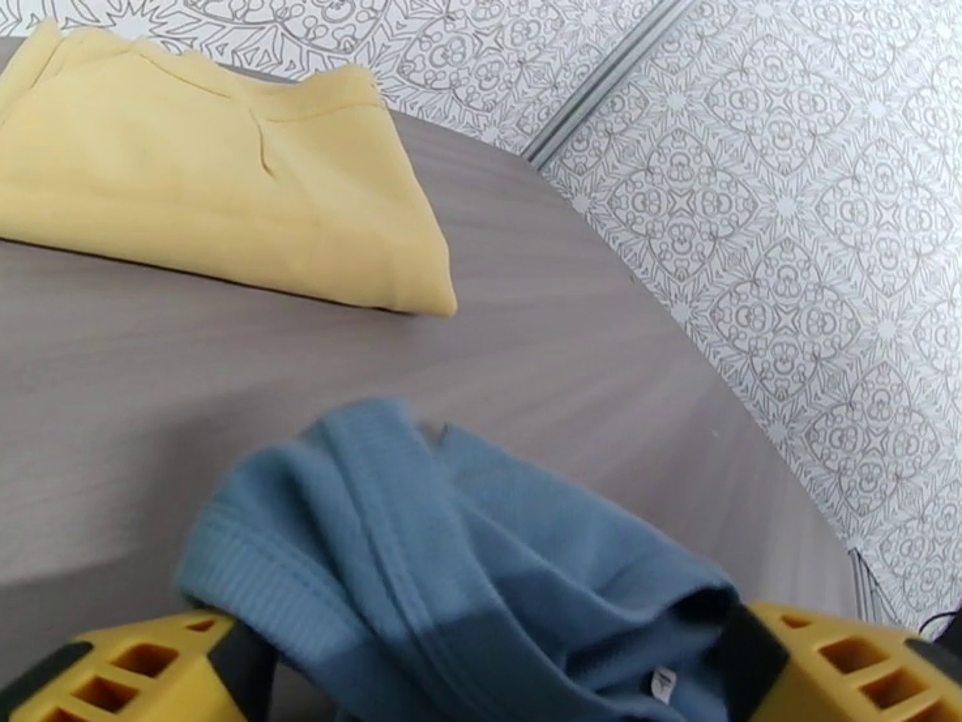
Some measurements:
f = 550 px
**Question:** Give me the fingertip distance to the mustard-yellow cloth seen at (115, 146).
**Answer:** 20.3 cm.

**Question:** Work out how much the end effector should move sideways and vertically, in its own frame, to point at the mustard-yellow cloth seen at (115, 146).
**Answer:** Left: 13.5 cm / up: 9.4 cm.

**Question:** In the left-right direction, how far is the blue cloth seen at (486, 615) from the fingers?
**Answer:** Left: 0.1 cm.

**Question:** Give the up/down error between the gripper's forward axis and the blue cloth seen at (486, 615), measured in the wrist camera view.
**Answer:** Up: 0.9 cm.

